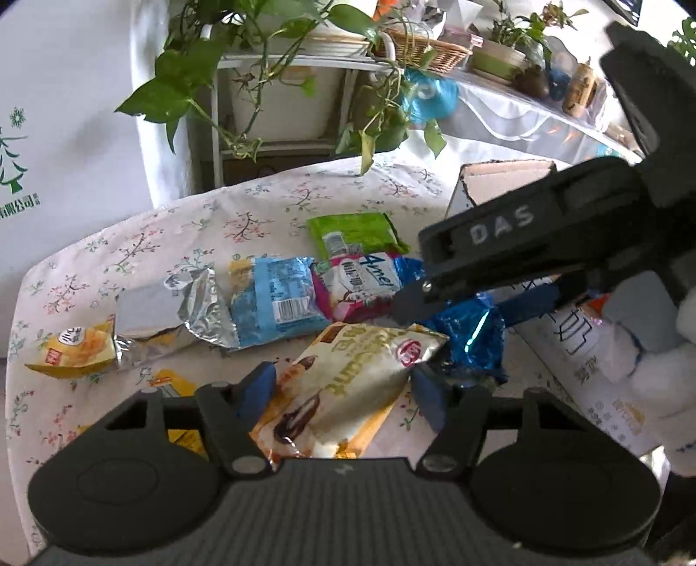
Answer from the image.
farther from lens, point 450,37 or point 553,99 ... Point 553,99
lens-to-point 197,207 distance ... 0.328 meters
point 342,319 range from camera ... 0.220 meters
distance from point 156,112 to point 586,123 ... 0.925 meters
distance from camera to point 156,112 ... 0.204 meters
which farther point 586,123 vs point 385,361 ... Point 586,123
